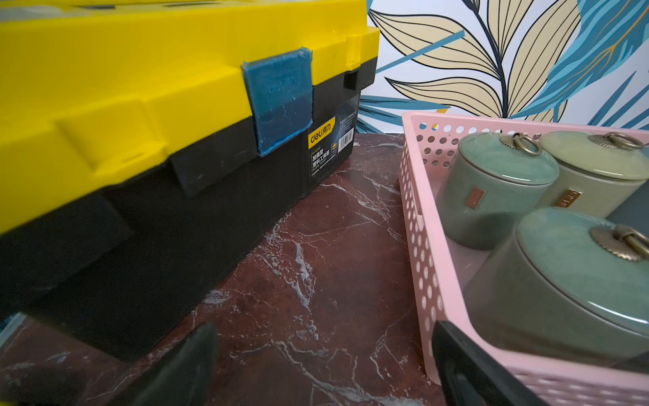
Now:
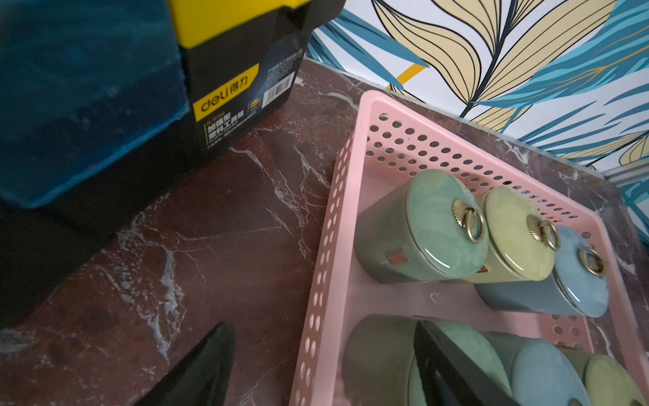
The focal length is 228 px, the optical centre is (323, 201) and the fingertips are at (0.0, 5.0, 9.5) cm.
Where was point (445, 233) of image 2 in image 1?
[503, 155]
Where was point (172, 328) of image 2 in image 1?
[308, 289]
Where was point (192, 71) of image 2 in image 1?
[314, 99]
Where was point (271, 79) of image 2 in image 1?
[342, 130]
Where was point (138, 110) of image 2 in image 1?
[298, 113]
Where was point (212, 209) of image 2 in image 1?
[319, 217]
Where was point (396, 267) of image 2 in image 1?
[477, 209]
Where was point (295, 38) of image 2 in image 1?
[352, 101]
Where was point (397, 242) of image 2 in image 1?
[468, 184]
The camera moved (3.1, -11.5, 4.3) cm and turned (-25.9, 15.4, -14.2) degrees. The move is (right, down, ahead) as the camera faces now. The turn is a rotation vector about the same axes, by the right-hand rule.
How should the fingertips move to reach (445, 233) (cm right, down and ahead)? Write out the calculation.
Same point in image 1: (503, 155)
Lens distortion: small
With the camera's turn undone = (503, 155) rotated by (25.9, -15.4, 14.2) degrees = (455, 91)
Shift in y = 91 - 233 = -142 px
Pixels from centre = 91 - 201 = -110 px
Depth = (focal length * move down - pixels from centre * move ahead) / shift = (228 * (-11.5) - (-110) * 4.3) / (-142) = (-2622 - (-473)) / (-142) = -2149 / (-142) = 15.1 cm
Right of the camera = (x - centre x) * depth / focal length = (445 - 323) * 15.1 / 228 = 8.1 cm
Down from the camera = (y - centre y) * depth / focal length = (233 - 201) * 15.1 / 228 = 2.1 cm
From the fingertips = (right, down, depth) - fingertips = (8.1, 2.1, 15.1) - (0.0, 5.0, 9.5) = (8.1, -2.9, 5.6) cm
Between the fingers? no
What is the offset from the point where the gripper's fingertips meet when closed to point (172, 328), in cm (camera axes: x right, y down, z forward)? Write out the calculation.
Same point in image 1: (308, 289)
Lens distortion: small
With the camera's turn undone = (308, 289) rotated by (25.9, -15.4, 14.2) degrees = (237, 170)
Shift in y = 170 - 328 = -158 px
Pixels from centre = 170 - 201 = -31 px
Depth = (focal length * move down - pixels from centre * move ahead) / shift = (228 * (-11.5) - (-31) * 4.3) / (-158) = (-2622 - (-133.3)) / (-158) = -2488.7 / (-158) = 15.8 cm
Right of the camera ≈ -10.6 cm
Down from the camera ≈ 8.2 cm
From the fingertips = (right, down, depth) - fingertips = (-10.6, 8.2, 15.8) - (0.0, 5.0, 9.5) = (-10.6, 3.2, 6.3) cm
Between the fingers? no
